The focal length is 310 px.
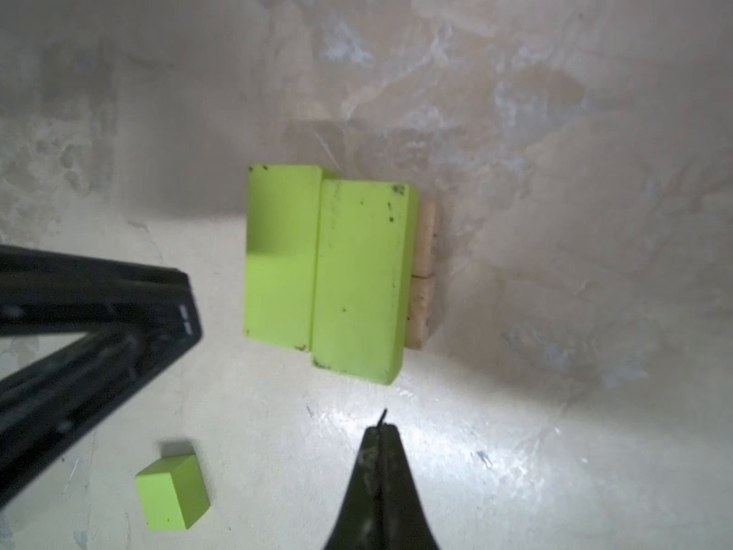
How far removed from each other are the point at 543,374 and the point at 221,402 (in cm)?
15.5

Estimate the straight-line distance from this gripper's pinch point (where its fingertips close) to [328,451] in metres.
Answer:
0.061

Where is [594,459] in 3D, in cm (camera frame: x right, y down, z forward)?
(8.0, 6.0, 10.5)

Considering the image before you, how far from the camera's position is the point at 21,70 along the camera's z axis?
0.678 ft

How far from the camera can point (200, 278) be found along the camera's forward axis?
16.6cm

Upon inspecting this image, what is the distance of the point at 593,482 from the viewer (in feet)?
0.348

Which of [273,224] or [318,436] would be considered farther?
[318,436]

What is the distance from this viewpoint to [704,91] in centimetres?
8.6

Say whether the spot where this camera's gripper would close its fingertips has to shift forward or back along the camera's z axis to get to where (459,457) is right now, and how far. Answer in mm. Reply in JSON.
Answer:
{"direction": "forward", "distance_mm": 28}

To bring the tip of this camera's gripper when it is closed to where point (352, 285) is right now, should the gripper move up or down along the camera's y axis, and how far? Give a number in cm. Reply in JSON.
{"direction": "up", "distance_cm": 4.6}

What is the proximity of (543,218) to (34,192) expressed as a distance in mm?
302

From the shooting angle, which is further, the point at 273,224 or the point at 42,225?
the point at 42,225

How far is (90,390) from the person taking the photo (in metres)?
0.072

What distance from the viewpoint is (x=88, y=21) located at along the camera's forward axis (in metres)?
0.180

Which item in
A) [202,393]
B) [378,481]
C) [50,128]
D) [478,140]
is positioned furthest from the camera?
[50,128]

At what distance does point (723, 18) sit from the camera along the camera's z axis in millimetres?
83

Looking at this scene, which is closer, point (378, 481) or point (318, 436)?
point (378, 481)

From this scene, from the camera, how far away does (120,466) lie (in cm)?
20.7

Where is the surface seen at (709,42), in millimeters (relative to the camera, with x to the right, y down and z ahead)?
(99, -63, 84)

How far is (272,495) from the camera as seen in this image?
16.2 centimetres

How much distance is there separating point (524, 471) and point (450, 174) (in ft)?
0.354

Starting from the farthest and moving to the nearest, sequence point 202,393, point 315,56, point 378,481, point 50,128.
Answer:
point 50,128 → point 202,393 → point 315,56 → point 378,481

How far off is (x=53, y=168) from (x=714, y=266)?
32.8cm

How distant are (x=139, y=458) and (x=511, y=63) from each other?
0.273 m

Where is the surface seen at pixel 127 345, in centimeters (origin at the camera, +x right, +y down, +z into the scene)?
(-5.6, 1.5, 7.6)

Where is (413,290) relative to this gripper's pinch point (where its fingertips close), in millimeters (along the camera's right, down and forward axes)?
(14, -44, 13)

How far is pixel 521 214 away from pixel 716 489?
0.101m
